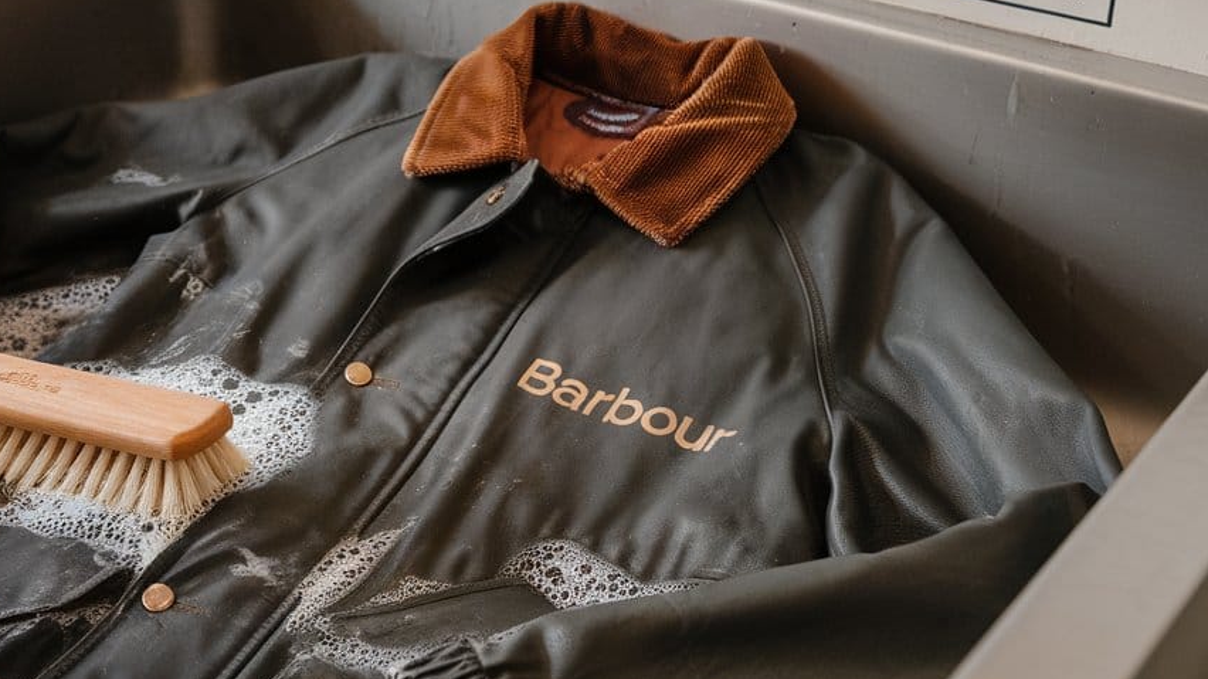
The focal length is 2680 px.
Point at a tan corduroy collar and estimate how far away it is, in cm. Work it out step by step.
Location: (616, 67)
Endpoints: (435, 95), (789, 131)
Size in the image = √((789 - 435)² + (131 - 95)²) = 356 px
Actual size ≈ 20.8 cm
Distance from the camera = focal length · actual size / size in the image = 2680 · 20.8 / 356 = 156.6 cm
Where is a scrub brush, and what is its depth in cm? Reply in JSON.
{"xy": [51, 428], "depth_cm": 145.1}
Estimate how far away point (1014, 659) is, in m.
1.064
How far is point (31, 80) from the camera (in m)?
1.788
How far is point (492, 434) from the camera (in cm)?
146.0
